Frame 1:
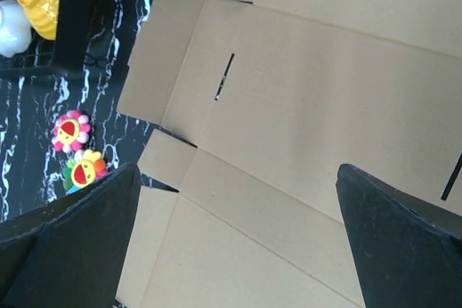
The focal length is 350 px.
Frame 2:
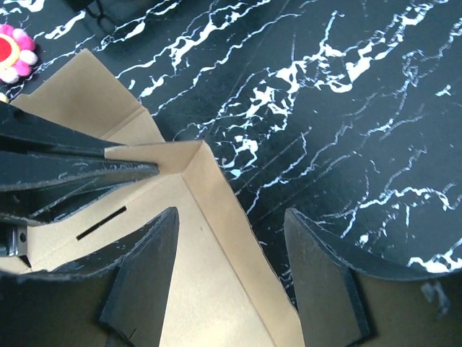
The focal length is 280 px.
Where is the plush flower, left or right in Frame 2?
left
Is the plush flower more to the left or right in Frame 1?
left
